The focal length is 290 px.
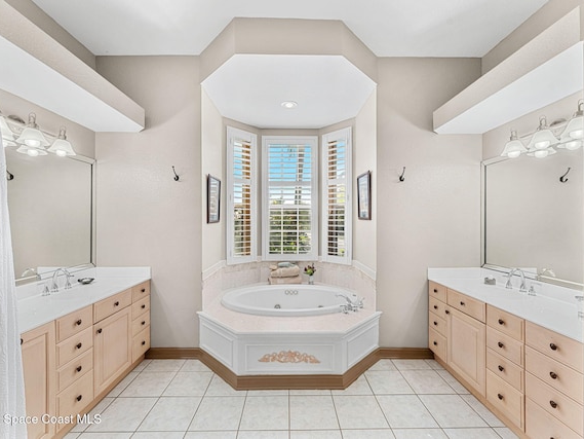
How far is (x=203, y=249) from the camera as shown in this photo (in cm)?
296

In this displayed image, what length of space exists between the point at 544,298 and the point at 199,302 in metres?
2.88

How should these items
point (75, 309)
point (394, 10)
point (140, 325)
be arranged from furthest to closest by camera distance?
1. point (140, 325)
2. point (394, 10)
3. point (75, 309)

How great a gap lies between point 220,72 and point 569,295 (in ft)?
10.4

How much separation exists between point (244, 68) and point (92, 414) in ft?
9.41

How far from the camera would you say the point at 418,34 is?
8.56 feet

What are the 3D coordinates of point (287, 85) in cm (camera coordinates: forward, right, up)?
(271, -4, 123)

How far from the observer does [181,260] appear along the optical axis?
292cm

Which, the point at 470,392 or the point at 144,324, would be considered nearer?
the point at 470,392

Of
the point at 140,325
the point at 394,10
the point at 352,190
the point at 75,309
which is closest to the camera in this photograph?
the point at 75,309

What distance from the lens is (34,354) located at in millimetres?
1596

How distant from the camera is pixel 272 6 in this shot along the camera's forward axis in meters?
2.26

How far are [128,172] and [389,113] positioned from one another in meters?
2.65

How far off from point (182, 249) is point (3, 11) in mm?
2002

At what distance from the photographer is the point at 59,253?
244 centimetres

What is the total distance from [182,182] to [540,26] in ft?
10.8

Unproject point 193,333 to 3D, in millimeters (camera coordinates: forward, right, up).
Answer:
(2912, -978, -1131)

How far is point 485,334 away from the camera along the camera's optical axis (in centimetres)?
214

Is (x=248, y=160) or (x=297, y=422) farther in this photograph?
(x=248, y=160)

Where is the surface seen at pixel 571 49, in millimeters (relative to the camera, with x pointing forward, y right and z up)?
(1605, 1515, 919)

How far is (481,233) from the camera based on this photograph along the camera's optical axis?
2924mm

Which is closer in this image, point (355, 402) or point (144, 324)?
point (355, 402)

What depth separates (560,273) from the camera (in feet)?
7.03
